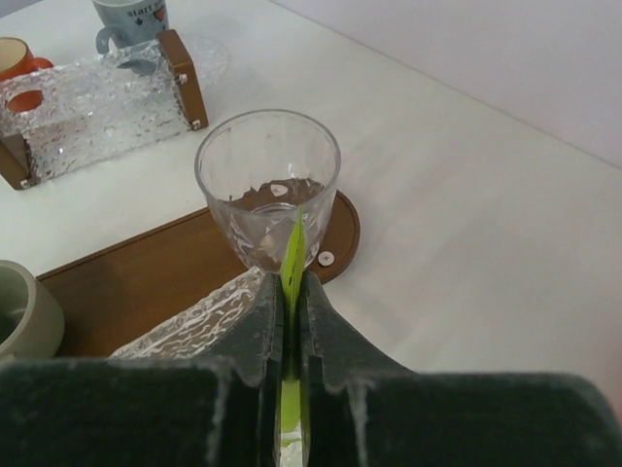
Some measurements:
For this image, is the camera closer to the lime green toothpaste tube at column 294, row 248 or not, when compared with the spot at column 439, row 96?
Yes
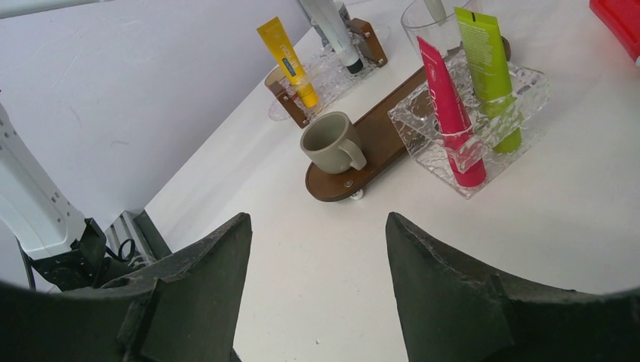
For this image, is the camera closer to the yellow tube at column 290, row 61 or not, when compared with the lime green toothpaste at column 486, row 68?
No
